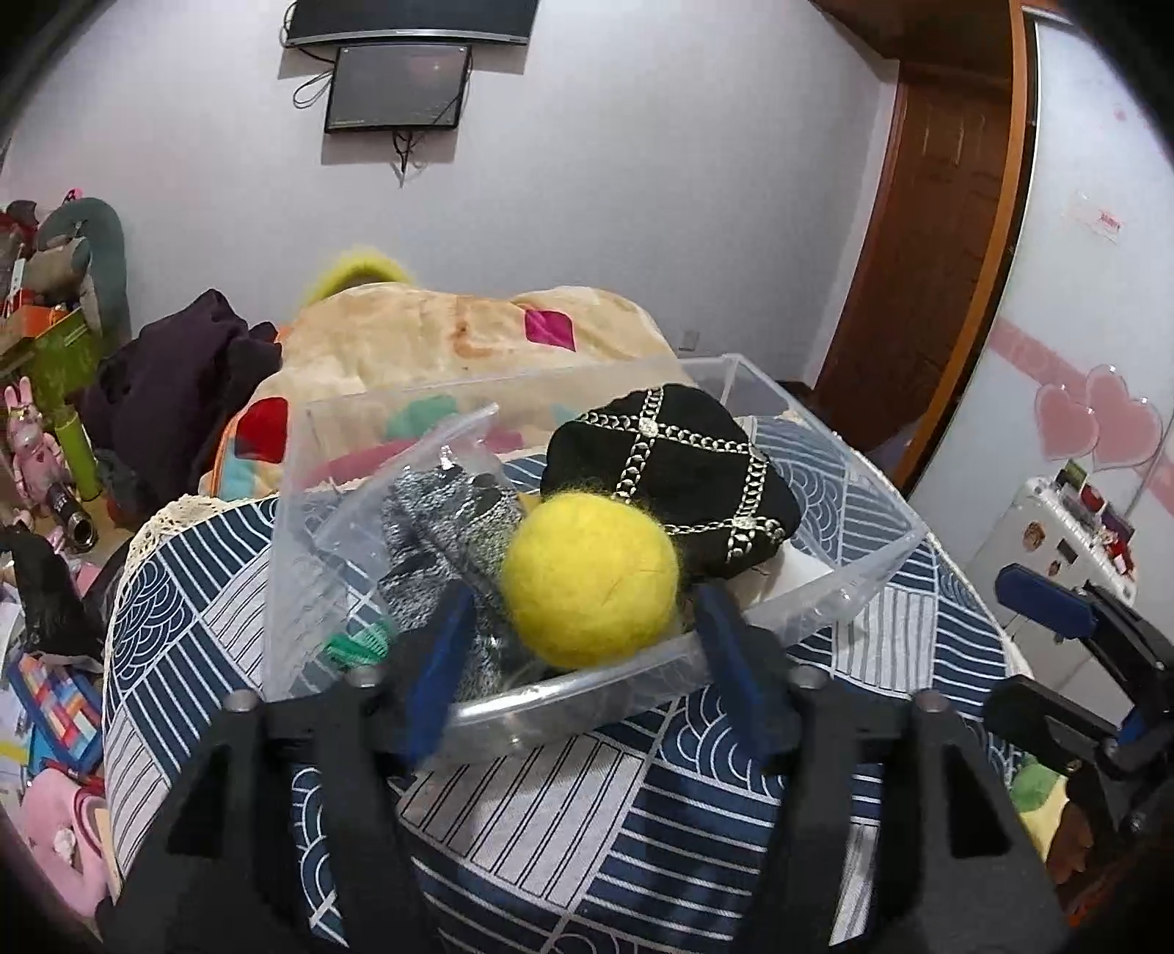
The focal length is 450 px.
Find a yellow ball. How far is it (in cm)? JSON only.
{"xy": [588, 568], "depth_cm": 10.8}
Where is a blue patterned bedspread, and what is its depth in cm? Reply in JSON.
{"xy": [625, 836], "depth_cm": 12.7}
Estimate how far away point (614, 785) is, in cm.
14.4
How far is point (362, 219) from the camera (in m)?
1.09
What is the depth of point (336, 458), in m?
0.20
